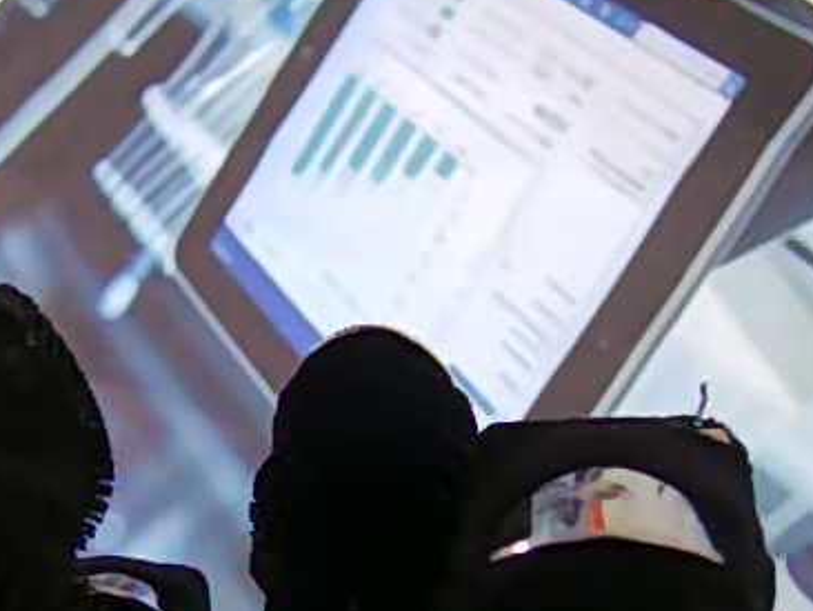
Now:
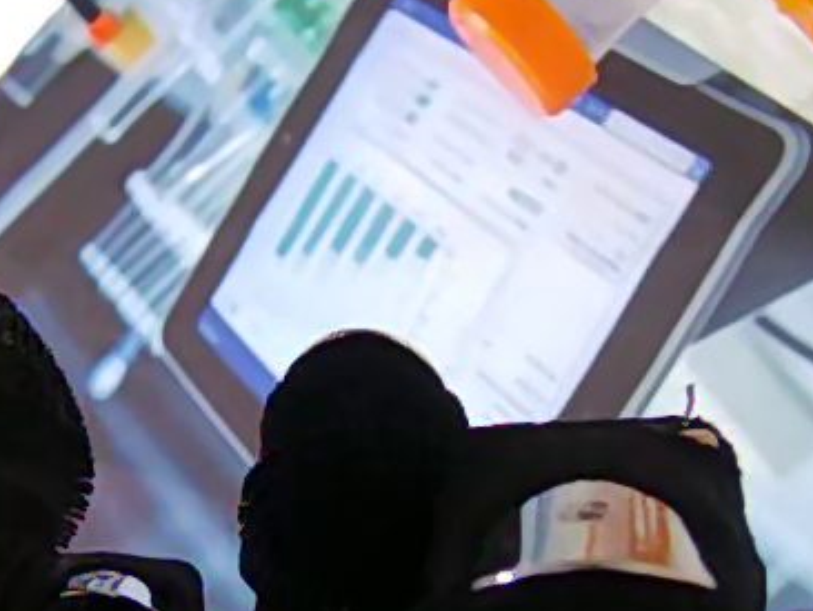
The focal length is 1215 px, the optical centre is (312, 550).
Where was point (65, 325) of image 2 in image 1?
[77, 244]
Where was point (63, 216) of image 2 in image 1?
[76, 132]
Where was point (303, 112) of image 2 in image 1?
[324, 25]
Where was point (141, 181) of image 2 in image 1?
[157, 95]
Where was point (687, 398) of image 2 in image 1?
[712, 324]
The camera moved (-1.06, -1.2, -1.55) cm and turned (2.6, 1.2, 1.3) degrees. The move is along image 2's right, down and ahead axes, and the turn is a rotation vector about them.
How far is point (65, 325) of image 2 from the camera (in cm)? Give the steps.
Match in image 1: (77, 244)
Lens distortion: small
Without the rotation = (77, 244) rotated by (-2.6, -1.2, -1.3) degrees = (47, 306)
Disparity in y = 306 - 325 = -19 px
Pixels from centre = 306 - 550 = -244 px
Depth = (focal length × move down - pixels from centre × move ahead) / disparity = (1215 × (-1.2) - (-244) × (-1.55)) / (-19) = (-1458 - 378.2) / (-19) = -1836.2 / (-19) = 96.6 cm
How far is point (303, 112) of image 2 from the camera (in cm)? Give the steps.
Match in image 1: (324, 25)
Lens distortion: small
Without the rotation = (324, 25) rotated by (-2.6, -1.2, -1.3) degrees = (287, 89)
Disparity in y = 89 - 112 = -23 px
Pixels from centre = 89 - 550 = -461 px
Depth = (focal length × move down - pixels from centre × move ahead) / disparity = (1215 × (-1.2) - (-461) × (-1.55)) / (-23) = (-1458 - 714.55) / (-23) = -2172.55 / (-23) = 94.5 cm
